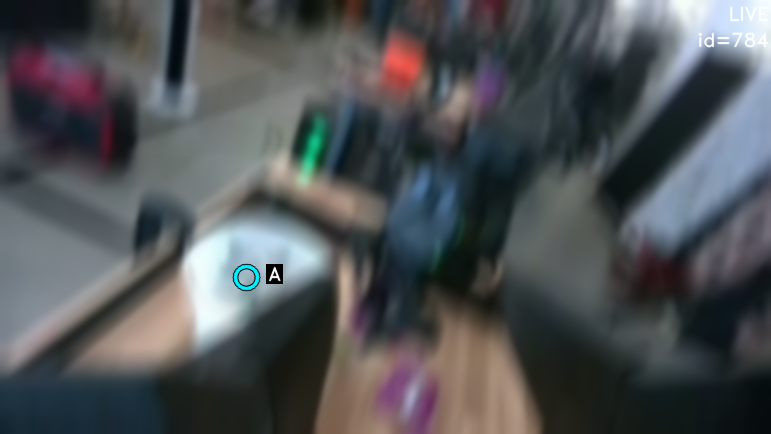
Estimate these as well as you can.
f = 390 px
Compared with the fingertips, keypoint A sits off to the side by 17cm left.
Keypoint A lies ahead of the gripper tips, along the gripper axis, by 29cm.
